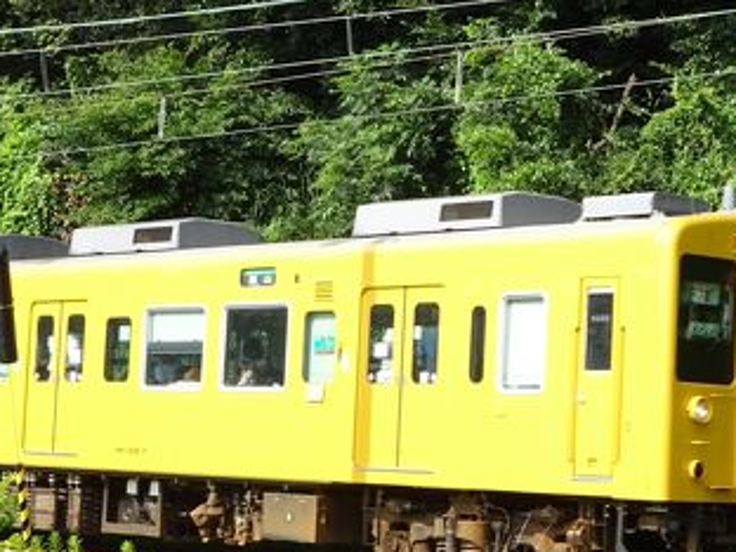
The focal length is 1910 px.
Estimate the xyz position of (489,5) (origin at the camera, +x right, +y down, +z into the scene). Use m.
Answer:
(1.54, -3.43, 24.08)

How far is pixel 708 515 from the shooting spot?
13699 millimetres

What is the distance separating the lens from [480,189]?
20.9 meters

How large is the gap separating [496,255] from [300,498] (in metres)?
3.05

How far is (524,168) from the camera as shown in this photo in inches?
815

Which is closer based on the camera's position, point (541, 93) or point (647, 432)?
point (647, 432)

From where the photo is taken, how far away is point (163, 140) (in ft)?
85.2

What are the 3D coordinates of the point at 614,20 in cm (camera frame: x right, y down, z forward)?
(297, -308, 2281)

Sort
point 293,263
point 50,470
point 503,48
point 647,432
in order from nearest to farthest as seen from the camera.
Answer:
1. point 647,432
2. point 293,263
3. point 50,470
4. point 503,48

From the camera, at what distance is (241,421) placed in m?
16.3

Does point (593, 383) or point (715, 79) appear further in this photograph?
point (715, 79)

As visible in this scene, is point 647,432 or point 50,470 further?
point 50,470

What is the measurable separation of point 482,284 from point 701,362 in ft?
6.15

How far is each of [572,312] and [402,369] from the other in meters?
1.81

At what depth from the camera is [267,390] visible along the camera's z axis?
16.1 metres

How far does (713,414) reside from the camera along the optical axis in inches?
527

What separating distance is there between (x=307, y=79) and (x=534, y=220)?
1275 centimetres

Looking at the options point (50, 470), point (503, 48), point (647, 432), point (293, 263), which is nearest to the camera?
point (647, 432)

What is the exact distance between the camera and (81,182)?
2838 cm

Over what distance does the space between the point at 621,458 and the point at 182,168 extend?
14.0 m

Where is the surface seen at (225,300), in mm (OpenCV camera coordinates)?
(-1226, 211, 16566)

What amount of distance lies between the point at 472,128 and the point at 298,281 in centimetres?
590

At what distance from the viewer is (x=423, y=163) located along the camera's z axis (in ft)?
76.2
